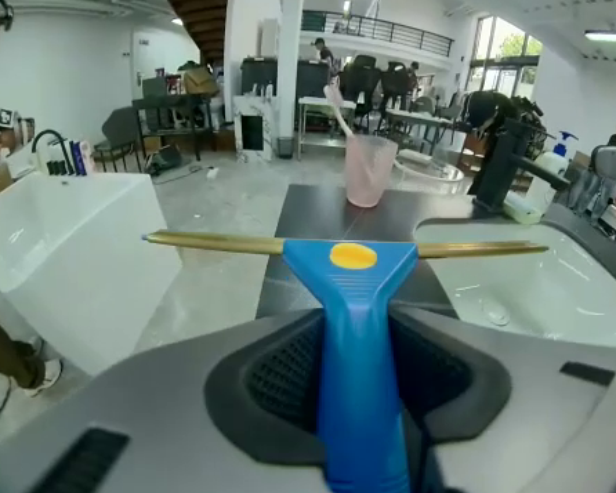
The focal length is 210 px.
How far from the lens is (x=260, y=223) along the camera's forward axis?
5.807ft

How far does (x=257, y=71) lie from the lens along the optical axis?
248.0 cm

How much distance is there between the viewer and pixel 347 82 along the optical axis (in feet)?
7.959

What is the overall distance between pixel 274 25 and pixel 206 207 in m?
3.841

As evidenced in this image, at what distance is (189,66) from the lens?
2.930 meters

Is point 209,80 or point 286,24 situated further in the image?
point 209,80

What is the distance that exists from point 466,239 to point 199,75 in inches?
156.42

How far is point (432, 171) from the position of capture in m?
1.613

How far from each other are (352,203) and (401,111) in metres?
3.122

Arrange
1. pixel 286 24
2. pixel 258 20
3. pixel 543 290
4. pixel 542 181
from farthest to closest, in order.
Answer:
pixel 258 20, pixel 286 24, pixel 542 181, pixel 543 290

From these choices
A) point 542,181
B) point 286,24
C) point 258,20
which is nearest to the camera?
point 542,181

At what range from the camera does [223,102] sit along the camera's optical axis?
296.5 cm

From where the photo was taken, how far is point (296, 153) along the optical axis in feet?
10.024

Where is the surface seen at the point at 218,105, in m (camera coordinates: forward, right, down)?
(2.919, -1.559, -2.192)

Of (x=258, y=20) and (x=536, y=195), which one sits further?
(x=258, y=20)

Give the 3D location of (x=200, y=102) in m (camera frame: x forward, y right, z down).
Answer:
(2.581, -1.683, -2.000)

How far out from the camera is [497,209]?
326 millimetres

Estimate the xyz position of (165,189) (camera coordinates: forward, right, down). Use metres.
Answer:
(2.174, -1.629, -0.564)

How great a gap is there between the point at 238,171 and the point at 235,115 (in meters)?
0.737

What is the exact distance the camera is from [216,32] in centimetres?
284.6

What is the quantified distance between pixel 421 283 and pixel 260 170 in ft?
8.737

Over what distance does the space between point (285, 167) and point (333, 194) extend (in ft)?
8.128

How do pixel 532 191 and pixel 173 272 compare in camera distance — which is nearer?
pixel 532 191
